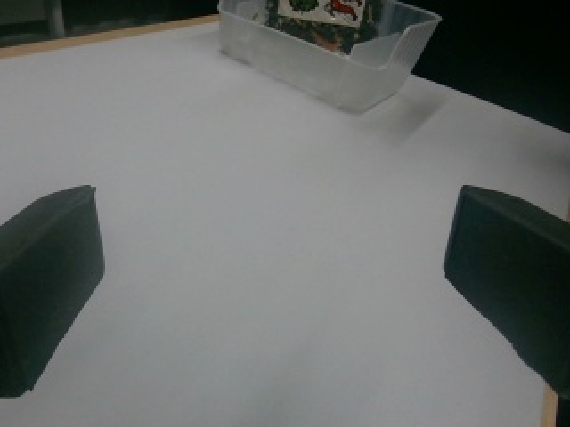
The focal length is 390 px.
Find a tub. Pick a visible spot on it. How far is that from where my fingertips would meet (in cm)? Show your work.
Where the fingertips would meet: pixel (266, 196), depth ~ 10.8 cm
Tub: pixel (333, 68), depth ~ 40.3 cm
Ahead = object depth - fingertip depth = 40.3 - 10.8 = 29.5 cm
Right of the fingertips ~ 8.3 cm
Down from the fingertips ~ -14.7 cm
Total distance = sqrt(ahead**2 + right**2 + down**2) = sqrt(29.5**2 + 8.3**2 + (-14.7)**2) = 34.0 cm
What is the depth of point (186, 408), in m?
0.166
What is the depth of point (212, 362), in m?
0.184
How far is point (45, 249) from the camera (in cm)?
6.8
